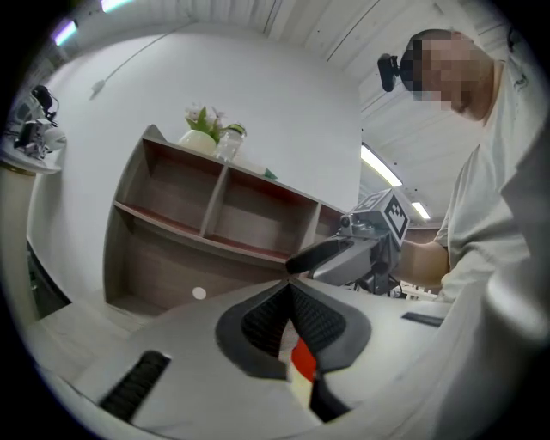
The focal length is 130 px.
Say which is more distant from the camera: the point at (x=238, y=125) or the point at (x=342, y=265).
the point at (x=238, y=125)
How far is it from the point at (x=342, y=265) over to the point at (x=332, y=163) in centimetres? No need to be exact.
62 cm
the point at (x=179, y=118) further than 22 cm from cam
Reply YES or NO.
YES
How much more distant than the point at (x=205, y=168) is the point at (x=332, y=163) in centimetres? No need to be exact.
About 23 cm further away.
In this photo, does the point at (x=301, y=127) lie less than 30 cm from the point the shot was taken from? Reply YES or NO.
NO
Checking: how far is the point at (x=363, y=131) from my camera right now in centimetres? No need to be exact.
149 cm or so.
